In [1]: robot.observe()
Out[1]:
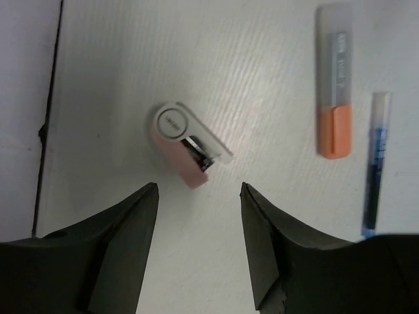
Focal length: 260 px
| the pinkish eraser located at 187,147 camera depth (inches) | 7 |
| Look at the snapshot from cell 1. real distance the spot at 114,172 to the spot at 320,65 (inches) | 7 |
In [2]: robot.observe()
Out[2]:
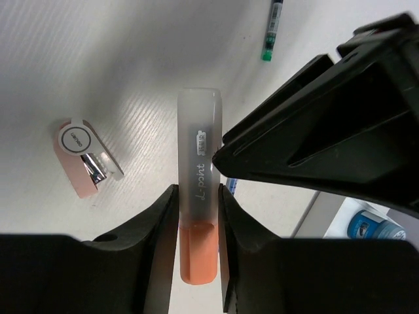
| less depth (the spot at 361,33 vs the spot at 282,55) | spot at 361,33 |
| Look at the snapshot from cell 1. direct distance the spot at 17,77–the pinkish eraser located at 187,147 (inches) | 5 |
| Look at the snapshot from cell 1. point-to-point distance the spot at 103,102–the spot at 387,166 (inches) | 10 |
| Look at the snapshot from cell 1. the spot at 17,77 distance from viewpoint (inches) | 7 |
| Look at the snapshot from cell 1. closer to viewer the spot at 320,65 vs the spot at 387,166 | spot at 320,65 |
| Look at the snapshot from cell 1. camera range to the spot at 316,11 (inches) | 8 |
